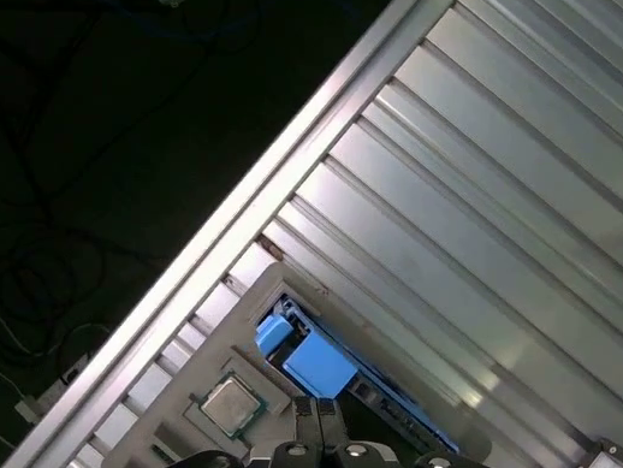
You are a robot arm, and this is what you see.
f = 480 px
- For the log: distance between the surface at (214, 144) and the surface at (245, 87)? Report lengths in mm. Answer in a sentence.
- The real-world distance between the surface at (214, 144) and the surface at (245, 87) is approximately 167 mm.
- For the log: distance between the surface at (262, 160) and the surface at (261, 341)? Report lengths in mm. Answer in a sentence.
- The real-world distance between the surface at (262, 160) and the surface at (261, 341) is approximately 193 mm.
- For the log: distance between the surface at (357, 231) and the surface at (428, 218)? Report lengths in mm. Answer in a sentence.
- The real-world distance between the surface at (357, 231) and the surface at (428, 218) is approximately 55 mm.
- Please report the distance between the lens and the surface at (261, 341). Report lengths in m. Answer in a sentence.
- The z-distance from the camera to the surface at (261, 341) is 0.199 m.
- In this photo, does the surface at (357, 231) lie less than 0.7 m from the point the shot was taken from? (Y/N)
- Y
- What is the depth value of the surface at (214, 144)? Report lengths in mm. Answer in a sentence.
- The surface at (214, 144) lies at roughly 1189 mm from the camera.
